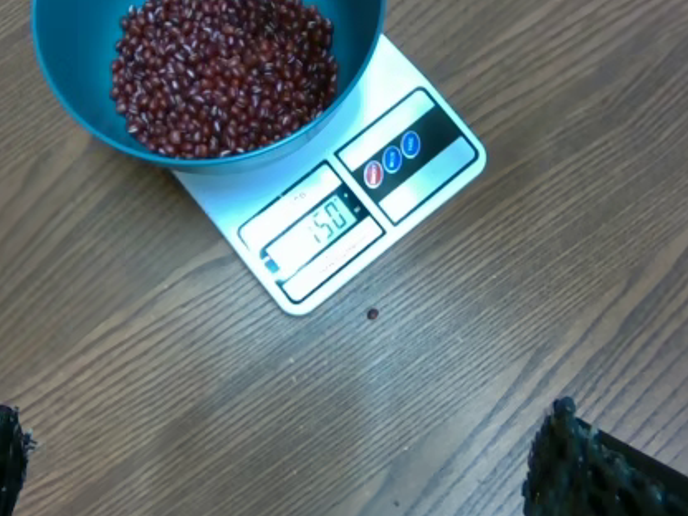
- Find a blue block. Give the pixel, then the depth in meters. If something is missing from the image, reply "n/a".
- n/a
- What's the depth of point (295, 442) in this frame?
- about 0.302 meters
- Please compute the straight-line distance between point (321, 414) and point (109, 58).
- about 0.234 meters
- depth from camera for the scale seen at (419, 172)
If something is missing from the image, reply "n/a".
- about 0.318 meters
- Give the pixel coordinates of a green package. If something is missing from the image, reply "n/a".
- n/a
